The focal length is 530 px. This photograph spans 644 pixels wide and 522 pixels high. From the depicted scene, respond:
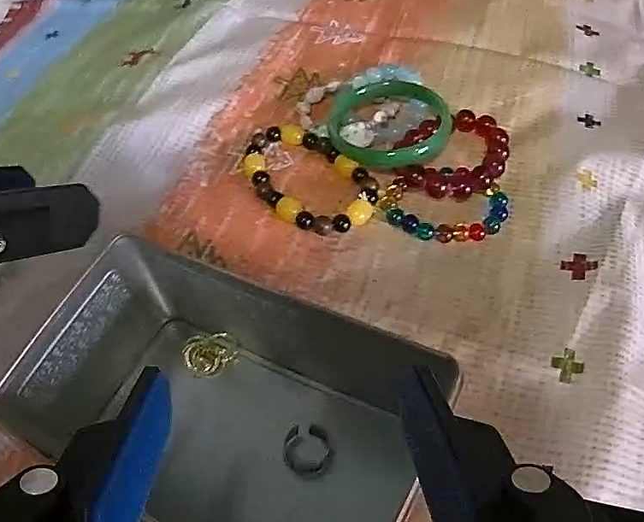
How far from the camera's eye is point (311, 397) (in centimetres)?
21.9

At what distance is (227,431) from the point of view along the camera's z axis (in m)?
0.214

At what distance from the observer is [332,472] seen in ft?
0.658

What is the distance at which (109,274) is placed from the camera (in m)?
0.195

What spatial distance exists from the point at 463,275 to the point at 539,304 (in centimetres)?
4.0

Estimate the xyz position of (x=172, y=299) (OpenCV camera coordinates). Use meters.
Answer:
(-0.066, 0.017, 0.225)

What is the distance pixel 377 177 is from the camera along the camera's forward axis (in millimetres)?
290

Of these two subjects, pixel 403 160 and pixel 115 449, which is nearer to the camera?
pixel 115 449

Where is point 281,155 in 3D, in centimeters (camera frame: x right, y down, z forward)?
(-2.3, -6.2, 30.4)

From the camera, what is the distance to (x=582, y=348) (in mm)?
218

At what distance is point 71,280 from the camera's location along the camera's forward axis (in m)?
0.261

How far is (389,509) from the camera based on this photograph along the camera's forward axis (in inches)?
7.45

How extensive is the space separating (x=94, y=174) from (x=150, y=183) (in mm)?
41

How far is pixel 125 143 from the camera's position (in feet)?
1.041

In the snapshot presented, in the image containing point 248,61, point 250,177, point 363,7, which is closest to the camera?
point 250,177

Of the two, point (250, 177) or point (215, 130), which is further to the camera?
point (215, 130)

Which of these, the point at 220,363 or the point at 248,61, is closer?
the point at 220,363

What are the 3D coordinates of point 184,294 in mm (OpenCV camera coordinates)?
(-57, 14, 213)

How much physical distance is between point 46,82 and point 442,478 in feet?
1.389

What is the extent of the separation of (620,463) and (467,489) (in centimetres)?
15.4

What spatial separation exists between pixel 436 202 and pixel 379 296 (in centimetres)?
6.6

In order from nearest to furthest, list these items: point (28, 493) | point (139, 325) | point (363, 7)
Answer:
point (28, 493), point (139, 325), point (363, 7)

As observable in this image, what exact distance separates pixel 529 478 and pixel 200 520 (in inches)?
6.31
